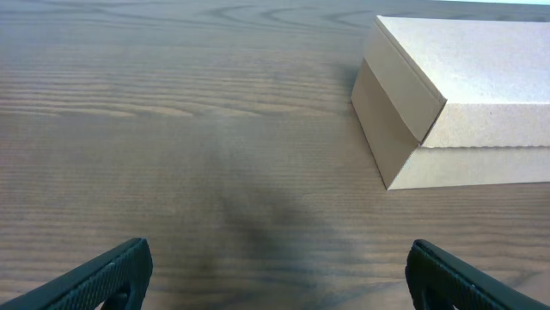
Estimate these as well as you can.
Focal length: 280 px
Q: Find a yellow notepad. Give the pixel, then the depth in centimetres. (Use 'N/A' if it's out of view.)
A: N/A
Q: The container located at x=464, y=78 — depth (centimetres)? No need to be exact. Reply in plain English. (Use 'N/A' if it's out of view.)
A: Looking through the camera, the container located at x=464, y=78 is about 20 cm away.
